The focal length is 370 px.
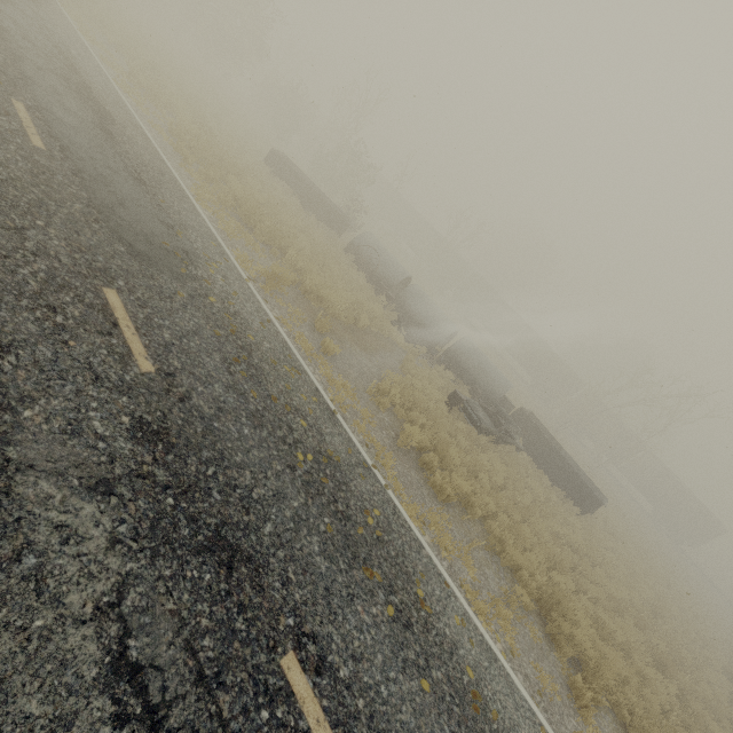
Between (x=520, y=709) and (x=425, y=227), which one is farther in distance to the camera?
(x=425, y=227)

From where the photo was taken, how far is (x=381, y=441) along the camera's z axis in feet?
27.8

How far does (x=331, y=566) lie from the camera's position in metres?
4.55

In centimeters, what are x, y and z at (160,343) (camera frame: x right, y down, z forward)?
(-285, -33, 508)

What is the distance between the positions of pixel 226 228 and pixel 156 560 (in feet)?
30.3

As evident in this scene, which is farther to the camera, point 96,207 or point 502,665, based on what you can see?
point 96,207

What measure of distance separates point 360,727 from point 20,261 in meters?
6.23

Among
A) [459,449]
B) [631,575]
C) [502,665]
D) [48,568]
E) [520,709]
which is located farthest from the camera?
[631,575]

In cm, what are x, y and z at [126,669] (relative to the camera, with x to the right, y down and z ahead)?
(-171, 216, 261)

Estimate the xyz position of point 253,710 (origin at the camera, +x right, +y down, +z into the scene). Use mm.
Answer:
(-913, 2784, 2965)

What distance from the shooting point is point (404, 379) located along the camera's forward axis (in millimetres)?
12516

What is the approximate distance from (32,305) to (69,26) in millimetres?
15259

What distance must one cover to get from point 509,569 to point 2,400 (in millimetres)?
9614

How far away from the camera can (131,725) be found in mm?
2439

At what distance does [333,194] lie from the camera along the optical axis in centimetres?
3031

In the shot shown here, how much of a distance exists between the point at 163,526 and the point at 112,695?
1.23 metres

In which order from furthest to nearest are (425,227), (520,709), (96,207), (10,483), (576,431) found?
1. (425,227)
2. (576,431)
3. (96,207)
4. (520,709)
5. (10,483)

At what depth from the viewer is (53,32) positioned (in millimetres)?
10805

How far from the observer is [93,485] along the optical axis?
327cm

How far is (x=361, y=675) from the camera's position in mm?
3842

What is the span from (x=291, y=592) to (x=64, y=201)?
6579 millimetres

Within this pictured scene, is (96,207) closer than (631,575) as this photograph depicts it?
Yes

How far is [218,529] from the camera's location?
3803 mm
